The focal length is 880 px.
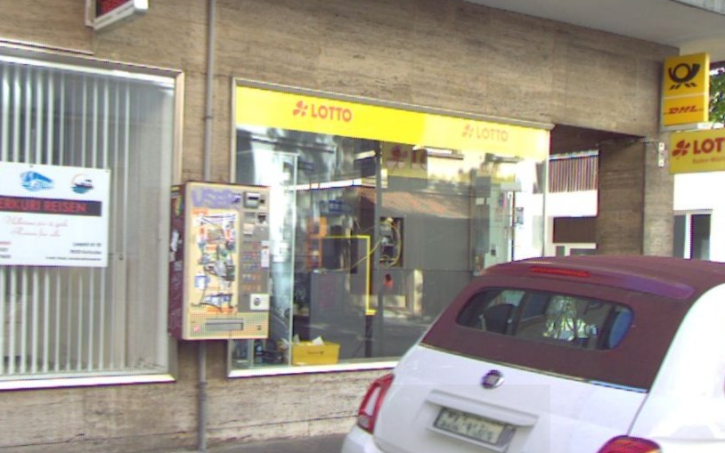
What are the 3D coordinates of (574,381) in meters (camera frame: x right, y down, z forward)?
(0.73, 0.53, 3.33)

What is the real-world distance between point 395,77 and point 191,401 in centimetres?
309

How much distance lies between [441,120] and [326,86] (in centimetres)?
132

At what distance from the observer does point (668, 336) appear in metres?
3.36

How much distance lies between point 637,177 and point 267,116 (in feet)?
15.1

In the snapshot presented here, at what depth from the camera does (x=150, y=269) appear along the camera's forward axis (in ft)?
20.5

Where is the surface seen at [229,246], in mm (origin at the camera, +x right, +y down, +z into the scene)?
(-907, 128, 5924)

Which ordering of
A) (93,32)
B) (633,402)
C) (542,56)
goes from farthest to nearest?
(542,56) > (93,32) > (633,402)

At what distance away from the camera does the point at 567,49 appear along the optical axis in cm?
893

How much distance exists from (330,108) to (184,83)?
1342mm

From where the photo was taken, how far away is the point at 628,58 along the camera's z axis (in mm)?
9488

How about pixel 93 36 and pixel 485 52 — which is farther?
pixel 485 52

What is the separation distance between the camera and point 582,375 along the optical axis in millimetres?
3335

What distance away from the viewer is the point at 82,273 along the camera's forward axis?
22.2 ft

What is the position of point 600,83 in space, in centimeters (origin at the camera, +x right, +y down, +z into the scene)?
(226, -133, 927)

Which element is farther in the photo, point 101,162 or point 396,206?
point 396,206

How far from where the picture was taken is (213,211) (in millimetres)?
5868

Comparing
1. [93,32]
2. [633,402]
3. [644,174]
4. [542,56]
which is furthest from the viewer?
[644,174]

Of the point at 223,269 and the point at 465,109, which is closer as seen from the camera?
the point at 223,269

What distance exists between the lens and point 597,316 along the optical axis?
356 centimetres

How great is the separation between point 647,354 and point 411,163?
202 inches

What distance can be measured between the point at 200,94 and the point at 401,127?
78.3 inches

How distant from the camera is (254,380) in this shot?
6476mm
